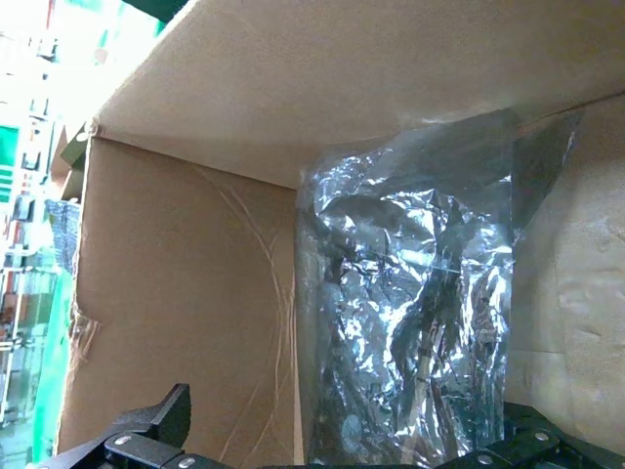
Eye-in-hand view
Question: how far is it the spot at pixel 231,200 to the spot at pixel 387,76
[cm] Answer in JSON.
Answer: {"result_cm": 15.2}

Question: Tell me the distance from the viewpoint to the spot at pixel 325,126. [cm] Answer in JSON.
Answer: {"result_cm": 20.6}

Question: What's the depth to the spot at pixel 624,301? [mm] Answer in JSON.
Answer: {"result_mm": 161}

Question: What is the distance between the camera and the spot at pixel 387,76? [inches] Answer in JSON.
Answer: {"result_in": 6.3}

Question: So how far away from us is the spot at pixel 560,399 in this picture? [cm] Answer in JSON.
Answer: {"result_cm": 17.3}

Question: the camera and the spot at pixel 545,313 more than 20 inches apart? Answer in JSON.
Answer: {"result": false}

